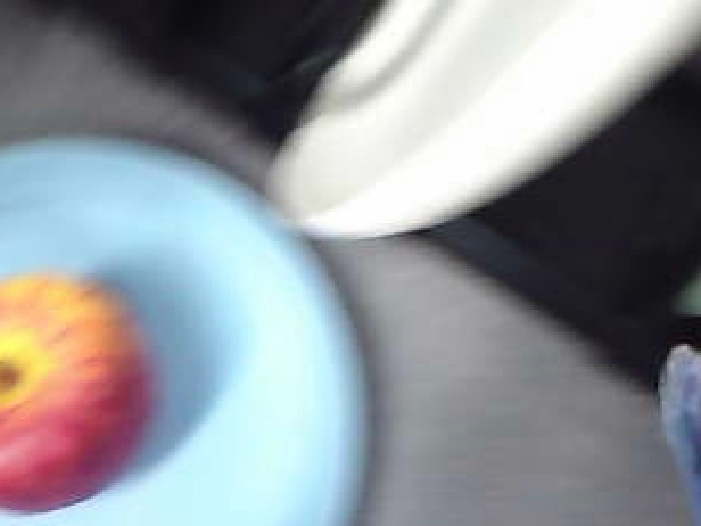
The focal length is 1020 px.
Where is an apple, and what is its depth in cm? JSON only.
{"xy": [35, 390], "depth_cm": 28.4}
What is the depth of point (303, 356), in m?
0.352
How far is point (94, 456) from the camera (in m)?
0.291
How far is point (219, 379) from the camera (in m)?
0.356
